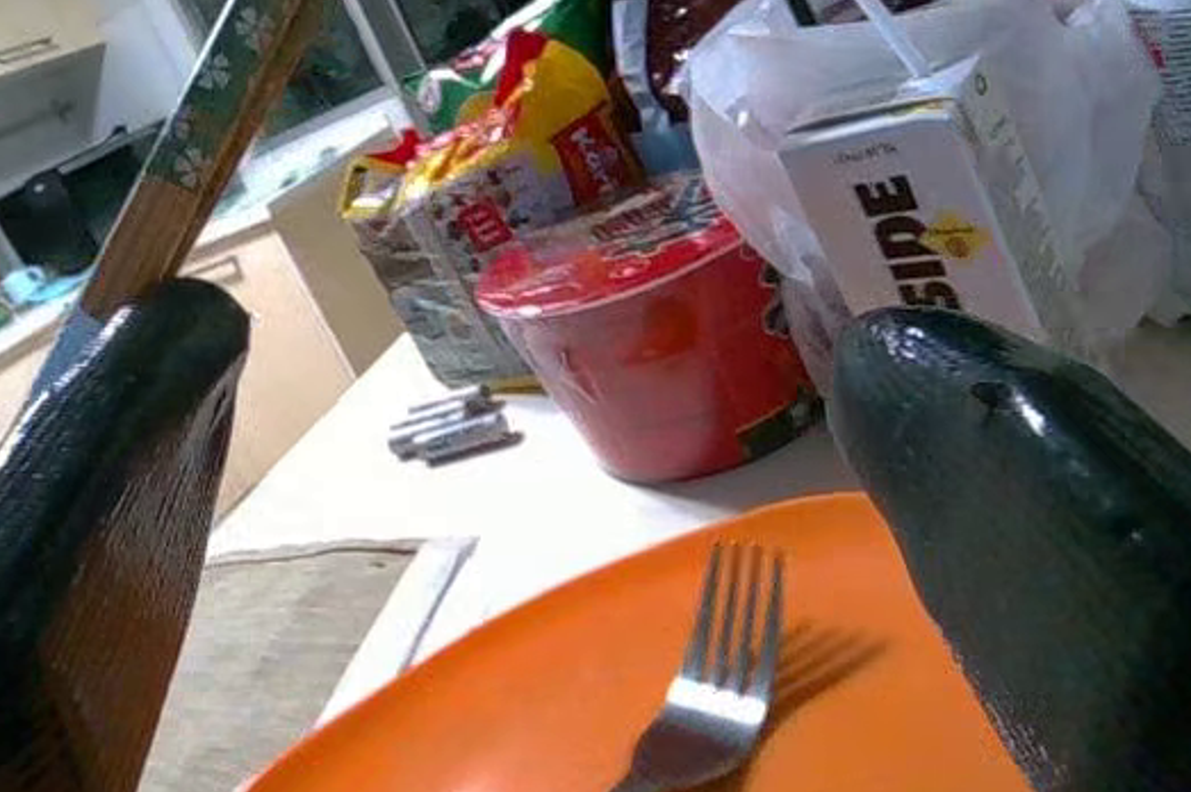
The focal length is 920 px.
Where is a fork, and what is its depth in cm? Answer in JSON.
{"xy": [711, 690], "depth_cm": 21.1}
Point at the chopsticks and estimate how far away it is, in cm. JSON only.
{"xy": [278, 7], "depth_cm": 10.2}
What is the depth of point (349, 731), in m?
0.254
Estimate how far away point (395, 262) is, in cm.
48.1
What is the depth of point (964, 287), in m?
0.225
